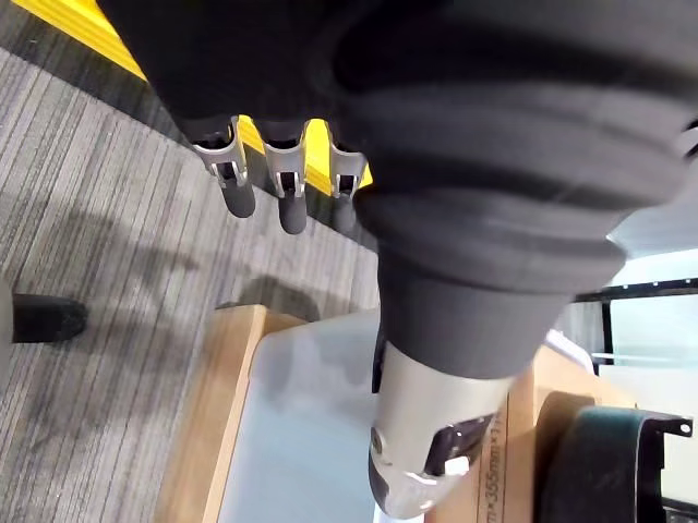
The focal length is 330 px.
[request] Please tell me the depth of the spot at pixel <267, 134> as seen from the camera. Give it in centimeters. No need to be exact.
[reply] Approx. 13 cm
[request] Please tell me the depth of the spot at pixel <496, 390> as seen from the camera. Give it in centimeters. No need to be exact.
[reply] Approx. 8 cm
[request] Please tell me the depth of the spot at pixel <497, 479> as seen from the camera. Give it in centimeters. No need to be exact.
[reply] Approx. 21 cm
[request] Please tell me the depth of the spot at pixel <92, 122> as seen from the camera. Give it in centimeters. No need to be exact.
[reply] Approx. 51 cm
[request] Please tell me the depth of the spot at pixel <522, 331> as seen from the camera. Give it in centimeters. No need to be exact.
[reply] Approx. 7 cm
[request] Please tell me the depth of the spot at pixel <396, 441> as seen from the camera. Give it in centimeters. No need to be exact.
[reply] Approx. 10 cm
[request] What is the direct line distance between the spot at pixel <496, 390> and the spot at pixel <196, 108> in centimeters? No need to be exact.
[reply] Approx. 11 cm
